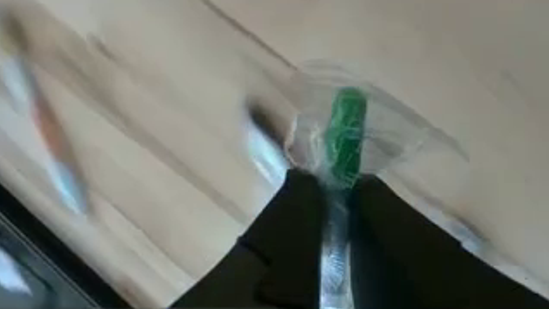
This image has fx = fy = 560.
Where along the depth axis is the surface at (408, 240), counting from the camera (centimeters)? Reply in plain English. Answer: The distance between the lens and the surface at (408, 240) is 7.7 cm.
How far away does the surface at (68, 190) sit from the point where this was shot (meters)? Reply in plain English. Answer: Relative to the camera, the surface at (68, 190) sits at a depth of 0.442 m.
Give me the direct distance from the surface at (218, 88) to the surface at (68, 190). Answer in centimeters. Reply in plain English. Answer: The direct distance between the surface at (218, 88) and the surface at (68, 190) works out to 21.0 cm.
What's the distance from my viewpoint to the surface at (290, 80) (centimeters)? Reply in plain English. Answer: The camera sees the surface at (290, 80) at a depth of 25.8 cm.
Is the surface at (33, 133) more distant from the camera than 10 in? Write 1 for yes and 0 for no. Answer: 1
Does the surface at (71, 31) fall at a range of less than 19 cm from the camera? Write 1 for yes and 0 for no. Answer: 0
